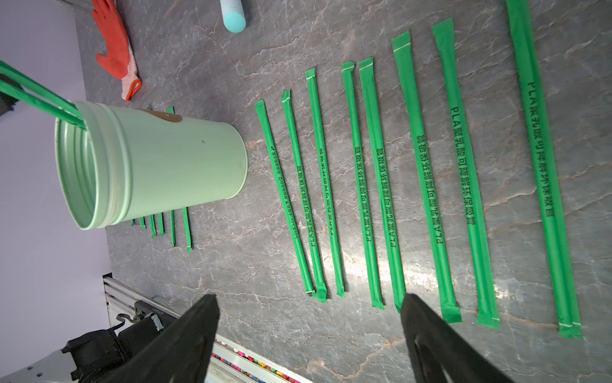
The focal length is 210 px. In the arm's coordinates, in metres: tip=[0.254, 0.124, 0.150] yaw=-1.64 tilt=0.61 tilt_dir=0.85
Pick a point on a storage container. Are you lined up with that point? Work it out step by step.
Storage container: at (165, 159)
Going straight down, the gripper lands at: (376, 225)
Error right in the image ~ -0.178 m
Error up in the image ~ 0.062 m
Image right, in the arm's axes = (cos(yaw), sin(yaw)) = (cos(-1.64), sin(-1.64)) = (-0.069, -0.998)
Image up, in the arm's axes = (-sin(yaw), cos(yaw)) = (0.998, -0.069)
Move = error right * image right + error up * image up = -0.178 * (-0.069, -0.998) + 0.062 * (0.998, -0.069) = (0.074, 0.173) m
Goal = tip + move = (0.254, 0.124) + (0.074, 0.173) = (0.328, 0.297) m
Distance to move = sqrt(0.074**2 + 0.173**2) = 0.188 m
Lined up (within 0.02 m)? 0.188 >= 0.02, so no
